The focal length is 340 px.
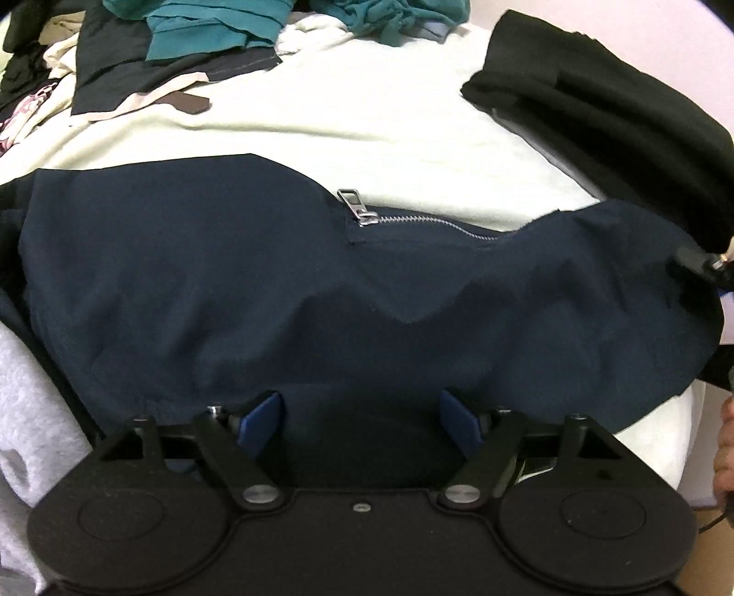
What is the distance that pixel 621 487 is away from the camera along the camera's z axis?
5.1cm

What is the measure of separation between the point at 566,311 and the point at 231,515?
16.8 centimetres

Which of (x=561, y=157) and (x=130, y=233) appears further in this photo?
(x=561, y=157)

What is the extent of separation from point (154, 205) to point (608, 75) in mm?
391

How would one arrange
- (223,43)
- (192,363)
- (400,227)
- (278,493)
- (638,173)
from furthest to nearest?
1. (223,43)
2. (638,173)
3. (400,227)
4. (192,363)
5. (278,493)

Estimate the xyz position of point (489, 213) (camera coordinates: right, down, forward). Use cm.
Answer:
(9.3, -7.9, 23.3)

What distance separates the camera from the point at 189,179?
0.538 ft

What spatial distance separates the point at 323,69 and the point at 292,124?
12.7 centimetres

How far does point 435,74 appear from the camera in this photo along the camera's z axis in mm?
337

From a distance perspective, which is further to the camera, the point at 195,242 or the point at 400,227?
the point at 400,227

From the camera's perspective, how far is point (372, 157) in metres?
0.241

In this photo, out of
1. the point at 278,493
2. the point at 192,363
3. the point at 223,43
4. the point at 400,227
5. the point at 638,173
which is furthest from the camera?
the point at 223,43

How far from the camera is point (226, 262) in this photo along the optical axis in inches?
5.79

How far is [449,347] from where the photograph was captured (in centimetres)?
14.5

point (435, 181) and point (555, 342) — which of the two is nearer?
point (555, 342)

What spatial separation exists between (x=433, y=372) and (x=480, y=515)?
0.089 m

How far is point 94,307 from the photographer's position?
131 millimetres

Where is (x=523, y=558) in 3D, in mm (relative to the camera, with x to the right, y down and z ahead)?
(26, 39, 41)

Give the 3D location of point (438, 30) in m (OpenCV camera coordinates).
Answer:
(0.119, -0.459, 0.387)

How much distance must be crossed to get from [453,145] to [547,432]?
0.867 ft

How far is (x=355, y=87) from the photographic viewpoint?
0.291 m

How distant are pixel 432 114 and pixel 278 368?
0.941 feet

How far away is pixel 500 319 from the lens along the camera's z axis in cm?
15.0
